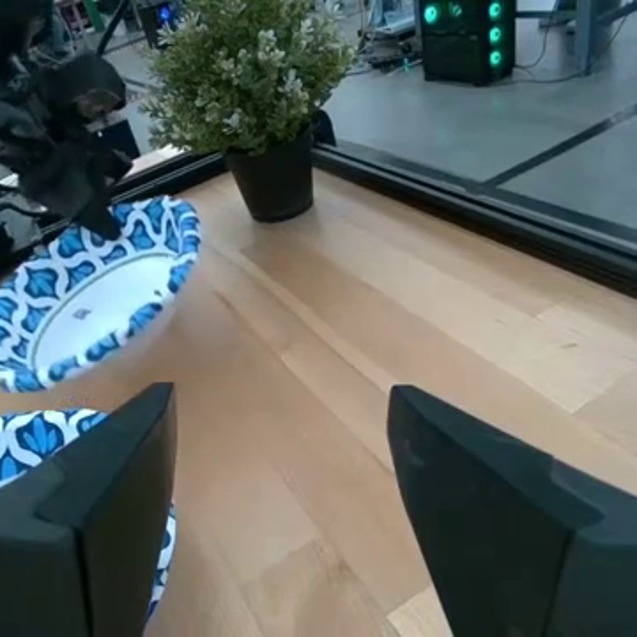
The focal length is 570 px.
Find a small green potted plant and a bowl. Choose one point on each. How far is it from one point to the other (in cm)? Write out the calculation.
Small green potted plant: pixel (252, 61), depth ~ 44.2 cm
Bowl: pixel (71, 308), depth ~ 47.2 cm
Difference across the image ~ 24.2 cm
Depth difference = 47.2 - 44.2 = 3.0 cm
Distance = sqrt(difference across the image**2 + depth difference**2) = sqrt(24.2**2 + 3.0**2) = 24.4 cm
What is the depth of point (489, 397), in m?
0.314
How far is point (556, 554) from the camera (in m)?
0.061
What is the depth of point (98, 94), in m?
0.444
